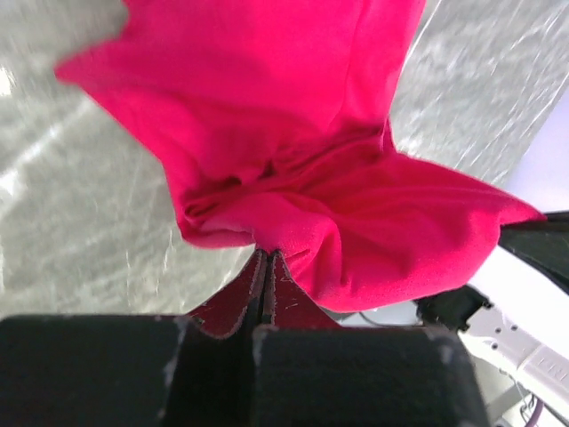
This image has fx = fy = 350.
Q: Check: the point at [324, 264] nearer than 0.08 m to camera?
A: no
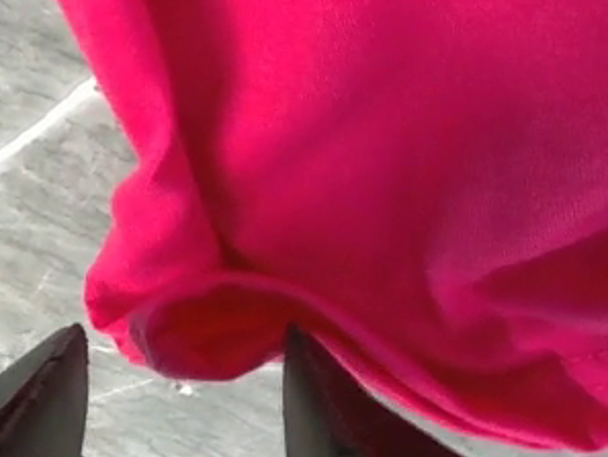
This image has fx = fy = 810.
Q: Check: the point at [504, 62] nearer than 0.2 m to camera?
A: yes
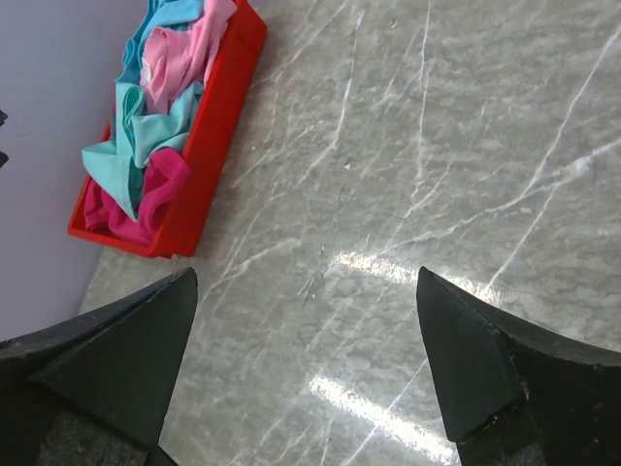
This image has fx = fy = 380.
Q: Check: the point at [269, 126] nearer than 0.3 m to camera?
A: no
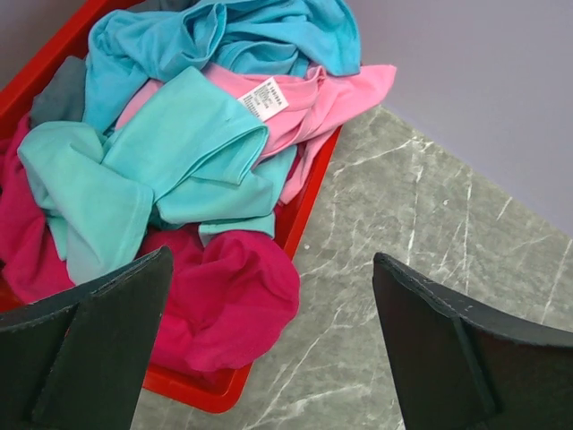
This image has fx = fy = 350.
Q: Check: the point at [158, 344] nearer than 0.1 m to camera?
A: no
